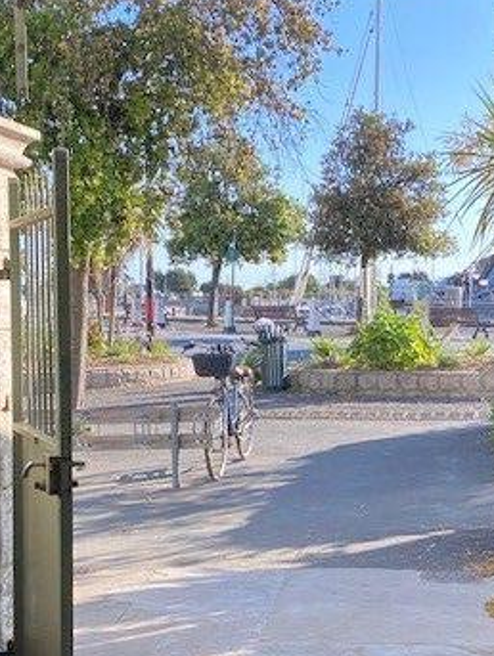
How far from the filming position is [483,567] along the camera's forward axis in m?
7.32

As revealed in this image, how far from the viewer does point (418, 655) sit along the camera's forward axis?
17.0 feet

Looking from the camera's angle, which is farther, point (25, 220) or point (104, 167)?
point (104, 167)

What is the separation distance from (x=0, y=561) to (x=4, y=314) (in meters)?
0.95

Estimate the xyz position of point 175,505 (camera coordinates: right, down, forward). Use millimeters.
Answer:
(-615, 1525, 9642)

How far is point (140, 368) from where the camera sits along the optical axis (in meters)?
20.1

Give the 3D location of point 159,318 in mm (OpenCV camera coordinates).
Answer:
(-3566, -370, 46807)

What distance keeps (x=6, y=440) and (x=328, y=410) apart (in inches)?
484

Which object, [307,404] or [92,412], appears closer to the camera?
[92,412]

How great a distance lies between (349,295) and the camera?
62.7 metres

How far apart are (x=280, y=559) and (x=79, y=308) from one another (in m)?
7.63

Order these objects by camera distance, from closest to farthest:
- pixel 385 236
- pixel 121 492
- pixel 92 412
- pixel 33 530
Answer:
pixel 33 530
pixel 121 492
pixel 92 412
pixel 385 236

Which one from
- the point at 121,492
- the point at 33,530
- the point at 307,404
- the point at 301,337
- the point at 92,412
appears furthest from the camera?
the point at 301,337

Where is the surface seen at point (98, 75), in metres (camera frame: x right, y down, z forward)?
(-1.56, -2.65, 12.26)

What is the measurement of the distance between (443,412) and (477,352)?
4.05m

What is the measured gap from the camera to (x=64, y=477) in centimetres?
344

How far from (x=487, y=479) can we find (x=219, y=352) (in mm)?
3163

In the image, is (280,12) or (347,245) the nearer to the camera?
(280,12)

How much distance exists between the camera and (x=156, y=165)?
1297 centimetres

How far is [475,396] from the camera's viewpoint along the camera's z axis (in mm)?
17742

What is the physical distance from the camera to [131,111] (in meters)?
12.3

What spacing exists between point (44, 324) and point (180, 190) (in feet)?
34.2

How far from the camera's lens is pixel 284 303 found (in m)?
64.2
